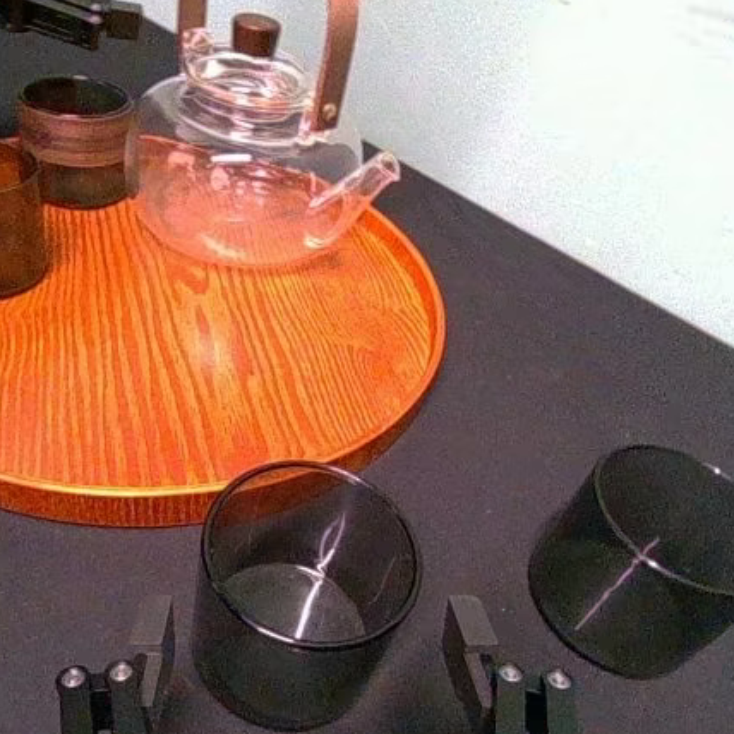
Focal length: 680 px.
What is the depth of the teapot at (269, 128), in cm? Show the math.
Actual size: about 12.4 cm
Edges: (132, 128), (354, 128)
Apparent size = 354 - 132 = 222 px
Distance = focal length * actual size / apparent size = 680 * 12.4 / 222 = 38.0 cm
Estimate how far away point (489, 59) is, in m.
0.486
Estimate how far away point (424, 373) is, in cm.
34.8
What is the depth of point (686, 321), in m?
0.437
